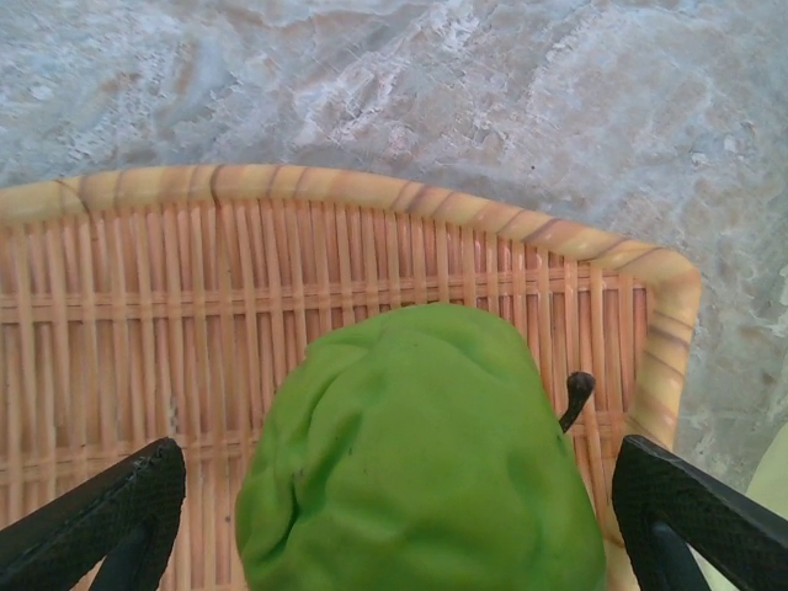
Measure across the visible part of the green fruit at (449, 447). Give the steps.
True size ≈ 5.6 cm
Edge pixels: (256, 447), (571, 447)
Size in pixels = 571 − 256 = 315 px
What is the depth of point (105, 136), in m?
0.146
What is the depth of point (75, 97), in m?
0.146
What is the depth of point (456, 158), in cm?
16.4
